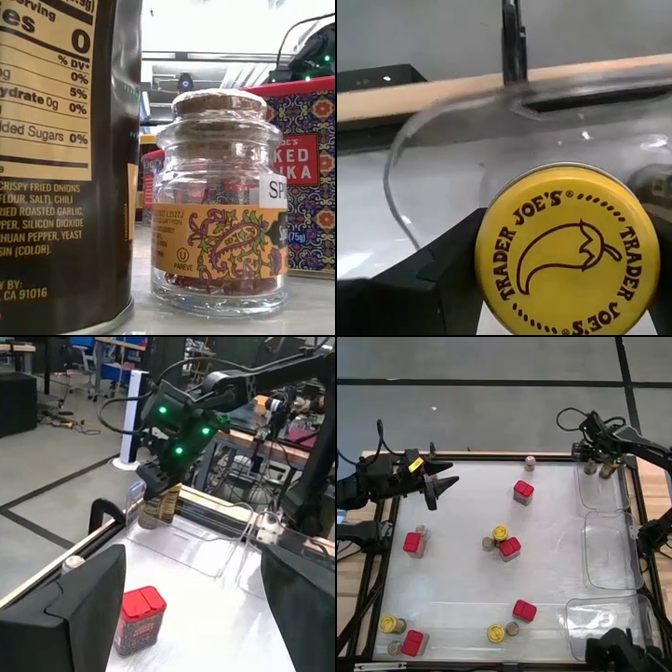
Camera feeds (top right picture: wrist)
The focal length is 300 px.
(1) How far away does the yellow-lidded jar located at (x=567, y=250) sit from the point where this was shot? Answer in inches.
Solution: 3.0
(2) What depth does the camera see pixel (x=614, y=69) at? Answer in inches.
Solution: 8.3
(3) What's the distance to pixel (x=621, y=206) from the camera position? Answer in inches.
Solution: 2.9
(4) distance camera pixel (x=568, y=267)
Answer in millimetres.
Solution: 77
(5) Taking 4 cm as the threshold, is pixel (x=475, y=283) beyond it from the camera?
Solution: yes
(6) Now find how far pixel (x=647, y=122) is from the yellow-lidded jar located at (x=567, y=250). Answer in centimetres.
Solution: 16.5
